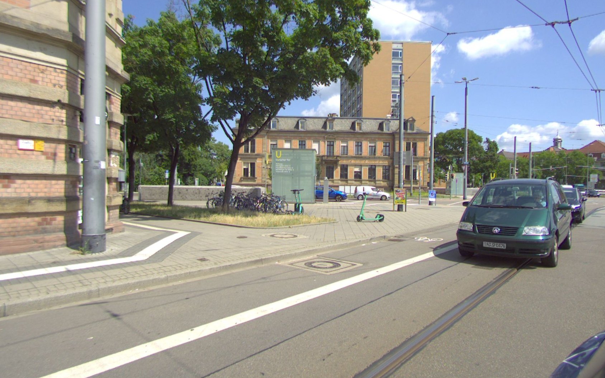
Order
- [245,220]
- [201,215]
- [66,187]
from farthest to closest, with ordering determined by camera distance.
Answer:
[201,215]
[245,220]
[66,187]

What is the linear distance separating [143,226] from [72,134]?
461 cm

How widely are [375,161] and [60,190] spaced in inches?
2436

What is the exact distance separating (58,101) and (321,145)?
59.5m

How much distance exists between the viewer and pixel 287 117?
6759 centimetres

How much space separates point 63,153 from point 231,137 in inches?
381

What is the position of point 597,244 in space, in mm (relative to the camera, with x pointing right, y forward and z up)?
(7834, 9832, -1412)

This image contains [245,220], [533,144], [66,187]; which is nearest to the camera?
[66,187]

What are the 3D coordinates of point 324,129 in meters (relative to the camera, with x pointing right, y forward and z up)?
(3.92, 64.95, 10.41)

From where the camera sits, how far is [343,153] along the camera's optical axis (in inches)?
2589

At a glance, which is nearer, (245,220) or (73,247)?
(73,247)

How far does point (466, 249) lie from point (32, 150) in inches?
352

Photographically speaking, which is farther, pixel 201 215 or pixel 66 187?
pixel 201 215

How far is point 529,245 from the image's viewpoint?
680cm

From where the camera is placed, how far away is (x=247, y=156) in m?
63.6

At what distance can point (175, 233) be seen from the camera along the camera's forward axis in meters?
9.05

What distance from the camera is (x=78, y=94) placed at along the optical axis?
7.04 m

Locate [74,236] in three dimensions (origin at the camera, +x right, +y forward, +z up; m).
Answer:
(-4.59, 7.00, -0.93)

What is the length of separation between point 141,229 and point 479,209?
873 centimetres

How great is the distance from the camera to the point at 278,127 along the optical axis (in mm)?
64977

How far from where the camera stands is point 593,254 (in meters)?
8.29

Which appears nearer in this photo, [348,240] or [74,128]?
[74,128]

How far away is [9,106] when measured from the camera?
6.12 meters
